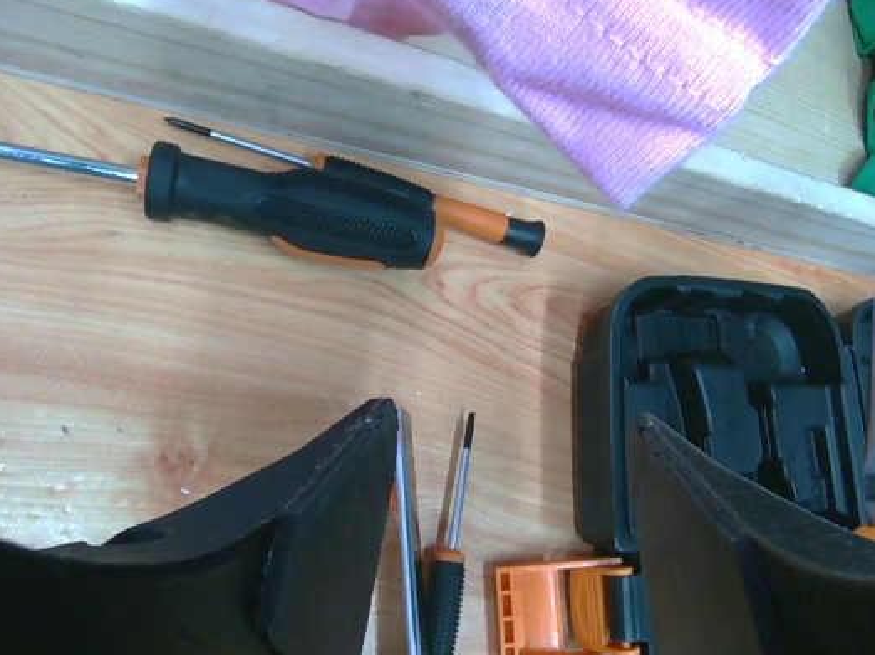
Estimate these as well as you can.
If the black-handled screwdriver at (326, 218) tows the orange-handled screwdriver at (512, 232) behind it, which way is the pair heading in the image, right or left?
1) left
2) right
1
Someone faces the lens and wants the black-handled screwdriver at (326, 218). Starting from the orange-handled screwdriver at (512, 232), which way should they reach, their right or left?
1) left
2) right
2
